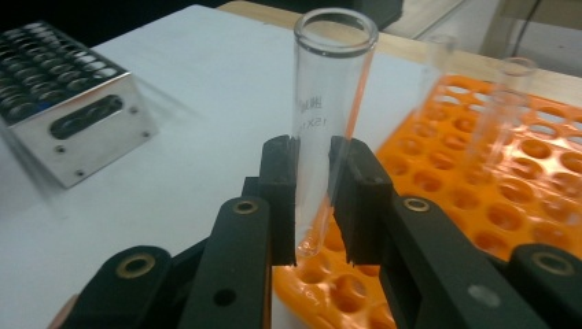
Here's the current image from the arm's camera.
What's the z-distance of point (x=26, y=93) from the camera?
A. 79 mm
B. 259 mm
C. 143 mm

B

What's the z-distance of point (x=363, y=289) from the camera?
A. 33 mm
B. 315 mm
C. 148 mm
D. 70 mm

C

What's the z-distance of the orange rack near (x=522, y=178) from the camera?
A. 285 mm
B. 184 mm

B

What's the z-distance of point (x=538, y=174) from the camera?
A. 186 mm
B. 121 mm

A

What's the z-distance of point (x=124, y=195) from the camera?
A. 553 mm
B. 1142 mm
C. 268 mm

C

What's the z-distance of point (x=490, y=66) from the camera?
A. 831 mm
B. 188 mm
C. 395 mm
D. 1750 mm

C

